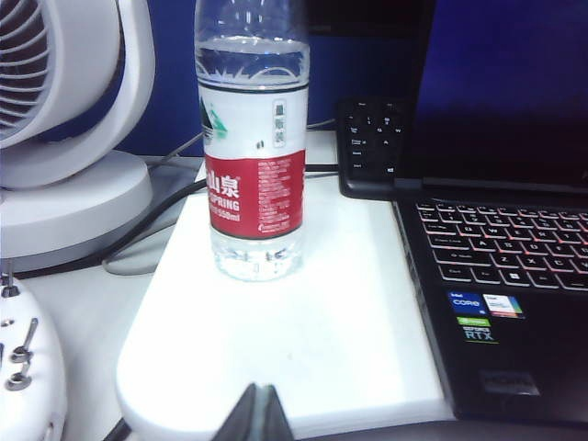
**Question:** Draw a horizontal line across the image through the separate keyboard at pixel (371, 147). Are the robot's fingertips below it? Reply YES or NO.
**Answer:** YES.

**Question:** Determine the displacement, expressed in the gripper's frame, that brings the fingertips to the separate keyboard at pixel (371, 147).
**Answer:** The TCP reaches the separate keyboard at pixel (371, 147) after a tool-frame translation of 78 mm to the right, 62 mm down and 348 mm forward.

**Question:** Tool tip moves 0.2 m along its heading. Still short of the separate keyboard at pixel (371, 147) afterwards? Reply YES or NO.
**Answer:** YES

